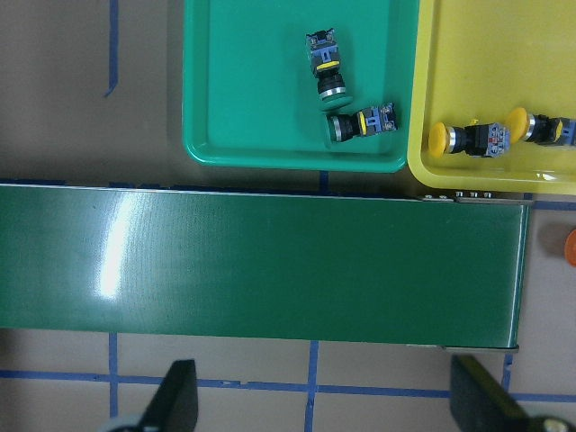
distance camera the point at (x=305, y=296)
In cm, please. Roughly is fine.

approximately 43cm

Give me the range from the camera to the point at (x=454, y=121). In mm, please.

approximately 477mm

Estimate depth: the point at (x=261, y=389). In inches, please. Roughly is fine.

approximately 20in

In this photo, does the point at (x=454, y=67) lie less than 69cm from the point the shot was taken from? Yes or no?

yes

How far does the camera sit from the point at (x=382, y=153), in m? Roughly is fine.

approximately 0.48m

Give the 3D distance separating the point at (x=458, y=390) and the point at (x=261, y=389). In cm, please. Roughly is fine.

approximately 42cm

